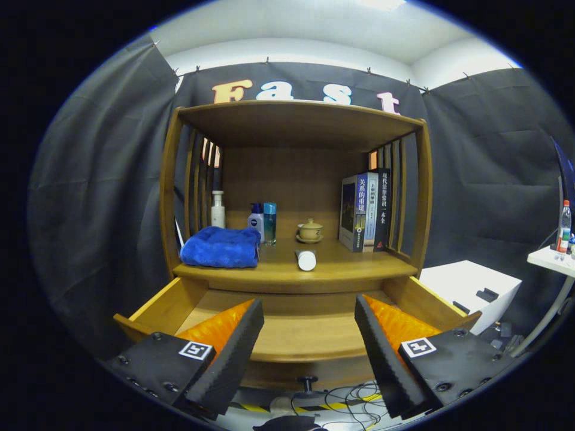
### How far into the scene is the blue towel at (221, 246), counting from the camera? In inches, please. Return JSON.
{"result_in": 15.7}

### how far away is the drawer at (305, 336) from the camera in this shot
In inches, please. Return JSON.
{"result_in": 12.1}

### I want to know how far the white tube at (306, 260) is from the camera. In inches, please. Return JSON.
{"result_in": 15.3}

